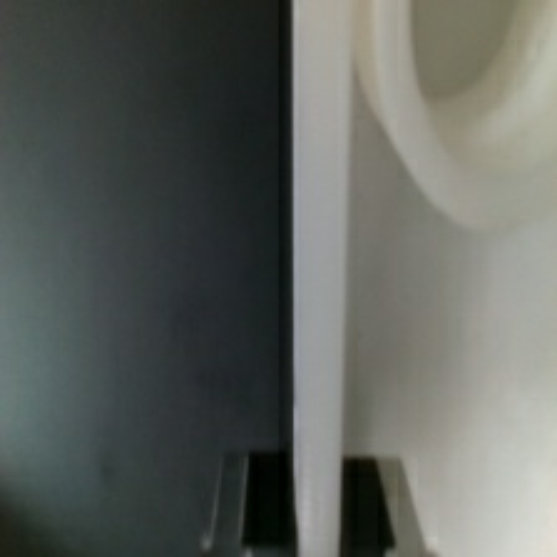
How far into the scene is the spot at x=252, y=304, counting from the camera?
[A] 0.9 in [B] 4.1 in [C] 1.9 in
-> B
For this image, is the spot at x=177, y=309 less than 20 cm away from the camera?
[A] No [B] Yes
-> B
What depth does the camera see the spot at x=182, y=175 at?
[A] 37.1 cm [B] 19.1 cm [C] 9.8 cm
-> C
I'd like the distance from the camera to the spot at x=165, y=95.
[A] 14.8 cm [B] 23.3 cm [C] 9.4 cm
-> C
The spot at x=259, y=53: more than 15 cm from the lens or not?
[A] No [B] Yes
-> A
